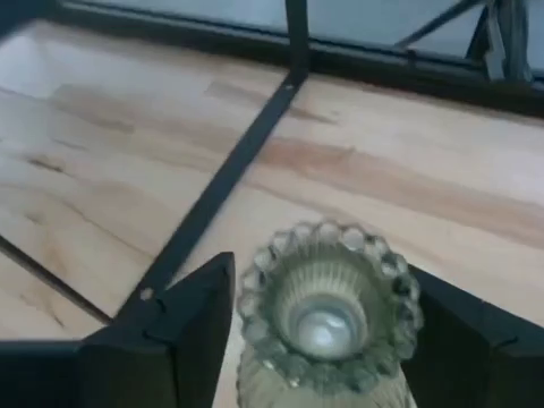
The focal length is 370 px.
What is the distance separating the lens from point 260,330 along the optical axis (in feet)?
0.232

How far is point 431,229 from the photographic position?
187mm

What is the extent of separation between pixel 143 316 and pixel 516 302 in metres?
0.163

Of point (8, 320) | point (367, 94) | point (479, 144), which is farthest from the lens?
point (367, 94)

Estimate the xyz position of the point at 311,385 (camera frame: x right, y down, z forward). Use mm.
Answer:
(7, 33, 66)

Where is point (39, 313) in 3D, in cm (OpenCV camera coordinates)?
(-11.3, 5.3, 17.8)

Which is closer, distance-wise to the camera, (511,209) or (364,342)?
(364,342)

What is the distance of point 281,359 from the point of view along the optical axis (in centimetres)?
6.9

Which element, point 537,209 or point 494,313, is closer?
point 494,313

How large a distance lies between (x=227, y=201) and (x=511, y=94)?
18.5 cm

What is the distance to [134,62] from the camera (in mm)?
304

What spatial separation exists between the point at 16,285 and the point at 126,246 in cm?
5.8

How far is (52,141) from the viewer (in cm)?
25.4

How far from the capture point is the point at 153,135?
24.9 centimetres

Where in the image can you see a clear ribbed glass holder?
(328, 306)

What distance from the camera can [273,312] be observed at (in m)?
0.073

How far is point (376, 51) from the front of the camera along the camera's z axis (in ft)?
0.857

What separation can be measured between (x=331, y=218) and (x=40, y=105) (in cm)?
23.8
